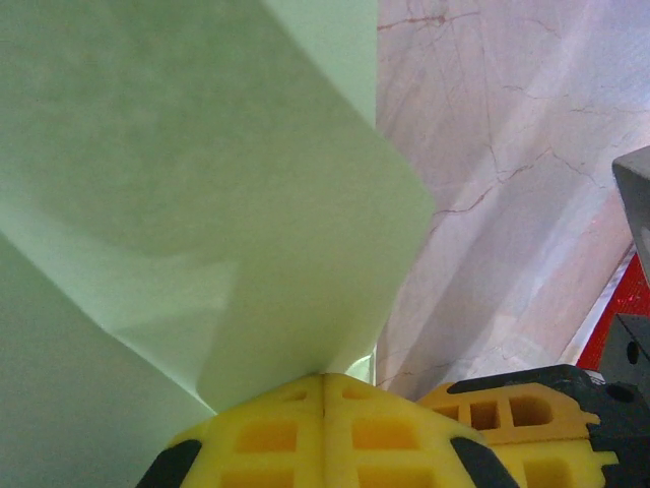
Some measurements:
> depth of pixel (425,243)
10.5 cm
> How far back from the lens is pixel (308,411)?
7.2 cm
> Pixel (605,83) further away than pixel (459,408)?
yep
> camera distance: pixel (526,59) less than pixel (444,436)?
nope
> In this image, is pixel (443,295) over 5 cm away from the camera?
yep
